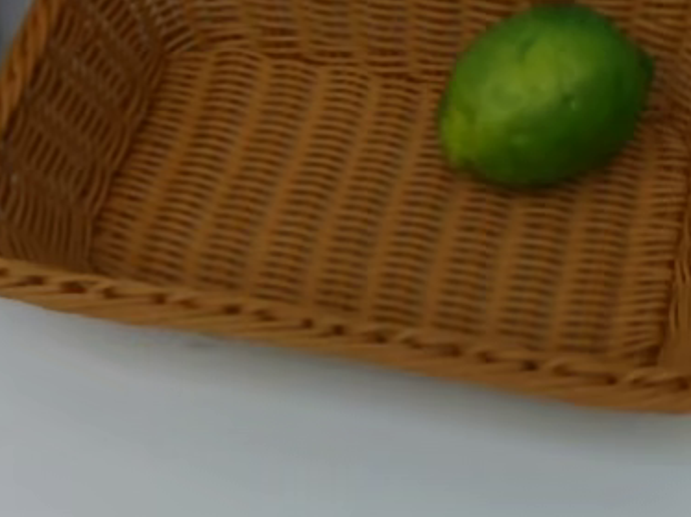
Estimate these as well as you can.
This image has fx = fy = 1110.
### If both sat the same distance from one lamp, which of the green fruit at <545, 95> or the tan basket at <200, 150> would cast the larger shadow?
The tan basket.

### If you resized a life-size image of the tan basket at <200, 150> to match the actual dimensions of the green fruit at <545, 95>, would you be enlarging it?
No.

